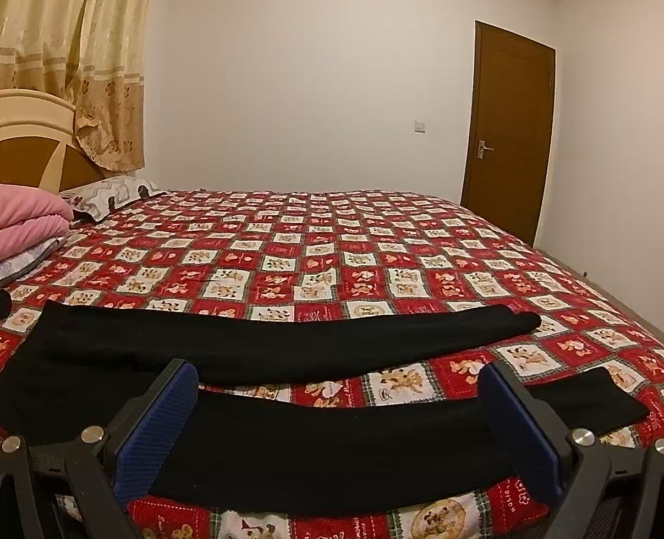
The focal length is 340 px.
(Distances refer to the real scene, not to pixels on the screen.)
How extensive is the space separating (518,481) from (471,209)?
9.251 ft

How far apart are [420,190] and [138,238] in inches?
89.75

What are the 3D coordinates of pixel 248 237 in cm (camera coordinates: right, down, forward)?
(-23.7, -9.0, 93.4)

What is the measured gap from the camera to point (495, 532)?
8.02 inches

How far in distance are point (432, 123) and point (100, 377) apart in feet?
8.949

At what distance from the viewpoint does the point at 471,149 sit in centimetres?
254.6

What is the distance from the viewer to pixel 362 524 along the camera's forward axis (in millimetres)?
240

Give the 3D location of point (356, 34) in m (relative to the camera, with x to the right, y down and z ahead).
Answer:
(0.182, -1.819, 2.155)

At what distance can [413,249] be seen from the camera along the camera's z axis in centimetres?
91.4

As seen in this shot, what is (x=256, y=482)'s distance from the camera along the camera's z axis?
0.273 m

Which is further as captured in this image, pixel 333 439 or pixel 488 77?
pixel 488 77

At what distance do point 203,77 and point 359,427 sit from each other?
8.799 feet

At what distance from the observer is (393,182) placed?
2624mm

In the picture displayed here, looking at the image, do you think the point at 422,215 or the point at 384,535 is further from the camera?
the point at 422,215

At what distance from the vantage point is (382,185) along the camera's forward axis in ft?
8.616

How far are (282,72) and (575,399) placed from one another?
2626mm

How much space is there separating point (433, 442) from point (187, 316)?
1.332ft

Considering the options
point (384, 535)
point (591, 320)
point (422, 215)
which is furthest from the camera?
point (422, 215)

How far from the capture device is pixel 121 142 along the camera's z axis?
1.515 meters

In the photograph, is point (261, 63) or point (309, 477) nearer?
point (309, 477)

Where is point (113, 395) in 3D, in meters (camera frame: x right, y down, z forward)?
(-0.267, 0.155, 0.329)

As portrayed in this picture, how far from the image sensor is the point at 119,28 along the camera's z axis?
1243mm

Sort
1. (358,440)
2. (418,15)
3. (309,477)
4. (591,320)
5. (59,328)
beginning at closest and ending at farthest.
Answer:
(309,477)
(358,440)
(59,328)
(591,320)
(418,15)
